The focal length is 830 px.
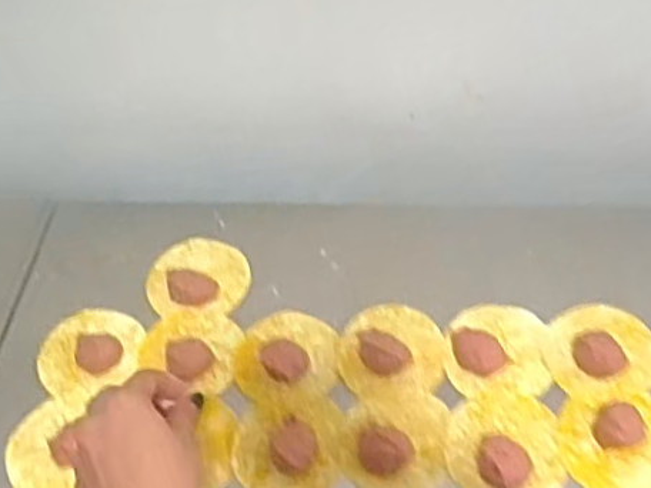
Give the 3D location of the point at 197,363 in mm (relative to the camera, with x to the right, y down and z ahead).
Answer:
(-98, 91, 640)

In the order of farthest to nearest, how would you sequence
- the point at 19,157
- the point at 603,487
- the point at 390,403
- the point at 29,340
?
the point at 19,157 > the point at 29,340 > the point at 390,403 > the point at 603,487

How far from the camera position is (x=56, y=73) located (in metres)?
0.761

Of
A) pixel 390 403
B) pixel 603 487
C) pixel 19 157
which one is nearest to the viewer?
pixel 603 487

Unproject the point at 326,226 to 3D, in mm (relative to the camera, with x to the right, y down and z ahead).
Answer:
(1, -15, 713)

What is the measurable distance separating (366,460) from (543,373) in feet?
0.481

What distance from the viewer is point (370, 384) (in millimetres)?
616

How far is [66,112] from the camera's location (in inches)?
30.25

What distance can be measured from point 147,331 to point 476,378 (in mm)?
262

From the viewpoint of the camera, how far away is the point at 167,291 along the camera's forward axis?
68.6cm

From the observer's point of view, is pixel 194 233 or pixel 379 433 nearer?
pixel 379 433

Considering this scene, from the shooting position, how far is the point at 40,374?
0.646m

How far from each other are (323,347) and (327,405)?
0.163 ft

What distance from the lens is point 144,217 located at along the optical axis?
74.7 cm

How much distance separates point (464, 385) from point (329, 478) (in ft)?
0.393

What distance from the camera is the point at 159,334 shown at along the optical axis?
66.3cm

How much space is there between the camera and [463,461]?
1.885 feet

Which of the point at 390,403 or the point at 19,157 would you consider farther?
the point at 19,157

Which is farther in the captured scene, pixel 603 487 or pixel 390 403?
pixel 390 403

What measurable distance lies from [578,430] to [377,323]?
168 mm

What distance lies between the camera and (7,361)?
2.156ft

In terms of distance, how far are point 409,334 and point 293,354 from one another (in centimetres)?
9.3

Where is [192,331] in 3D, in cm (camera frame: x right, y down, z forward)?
(-10.5, 6.9, 65.9)
